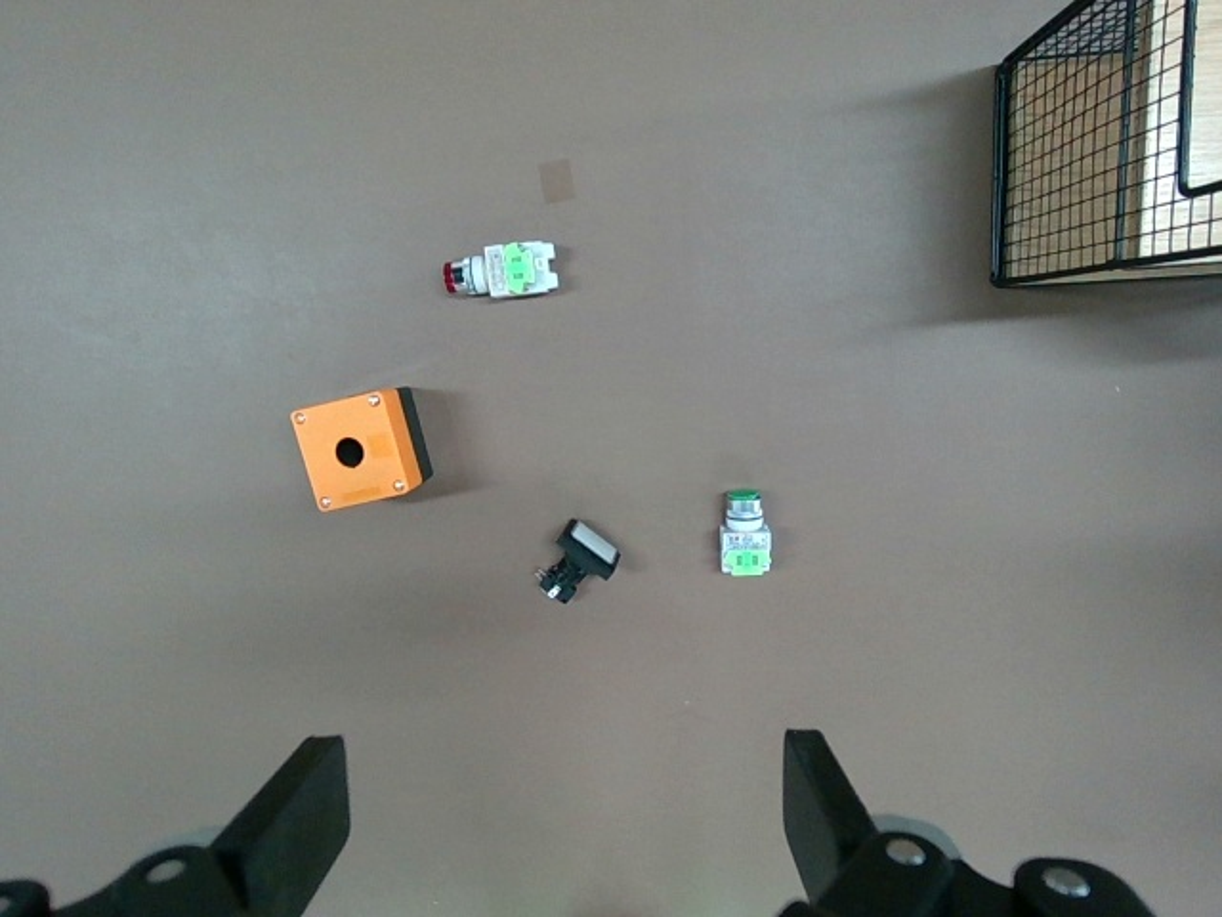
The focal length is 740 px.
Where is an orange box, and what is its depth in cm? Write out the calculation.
Pixel: (363, 440)
Edge pixels: (307, 462), (420, 435)
Span in pixels = sqrt((420 - 307)**2 + (462 - 435)**2) = 116 px
Actual span ~ 8.4 cm
Depth = focal length * actual span / span in pixels = 740 * 8.4 / 116 = 53.6 cm
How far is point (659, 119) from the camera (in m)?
0.54
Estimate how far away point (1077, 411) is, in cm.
56.5
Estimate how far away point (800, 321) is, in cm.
56.4
